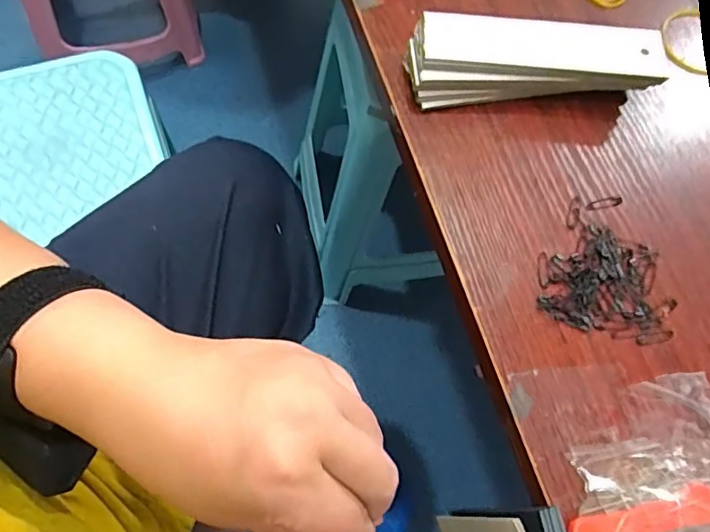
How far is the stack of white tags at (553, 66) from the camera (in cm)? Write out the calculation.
Edges: (403, 62), (661, 38)
Physical size ≈ 13.7 cm
Size in pixels = √((661 - 403)² + (62 - 38)²) = 259 px
Focal length ≈ 550 px
Depth = focal length × physical size / size in pixels = 550 × 13.7 / 259 = 29.1 cm
